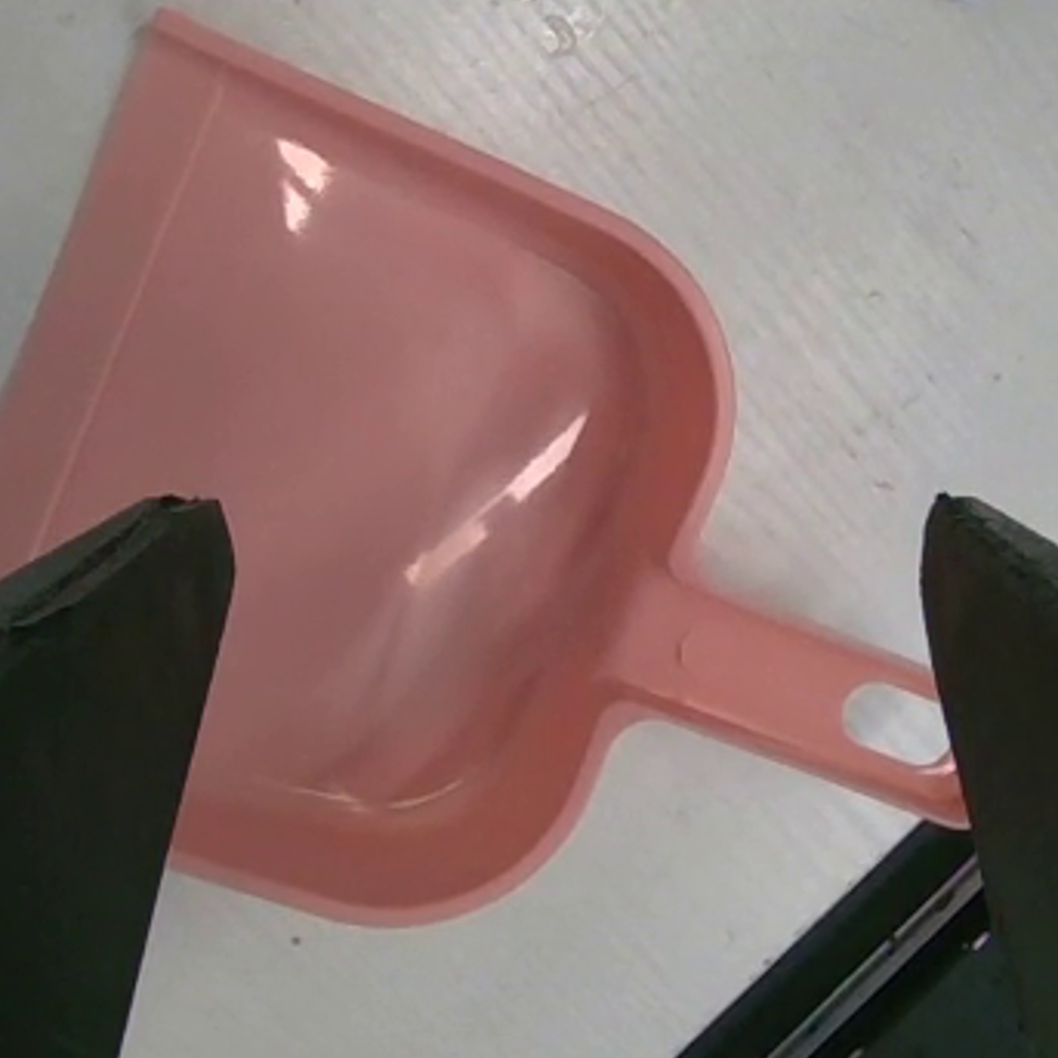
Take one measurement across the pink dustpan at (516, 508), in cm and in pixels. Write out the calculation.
True size ≈ 13.7 cm
Edge pixels: (332, 915), (641, 236)
Size in pixels = √((641 - 332)² + (915 - 236)²) = 746 px
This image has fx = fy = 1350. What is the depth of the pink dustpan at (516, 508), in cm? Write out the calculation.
Distance = focal length · true size / size in pixels = 1350 · 13.7 / 746 = 24.8 cm
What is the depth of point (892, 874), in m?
0.310
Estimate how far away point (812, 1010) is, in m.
0.311
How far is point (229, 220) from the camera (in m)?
0.252
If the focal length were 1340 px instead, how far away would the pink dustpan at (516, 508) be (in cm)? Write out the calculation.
Distance = focal length · true size / size in pixels = 1340 · 13.7 / 746 = 24.6 cm
